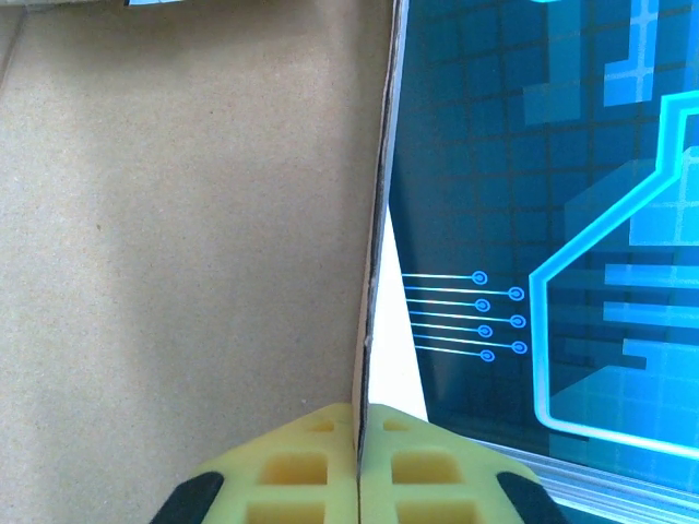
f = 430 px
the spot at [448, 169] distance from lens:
18 inches
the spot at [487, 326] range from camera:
20 inches
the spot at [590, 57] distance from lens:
14 inches
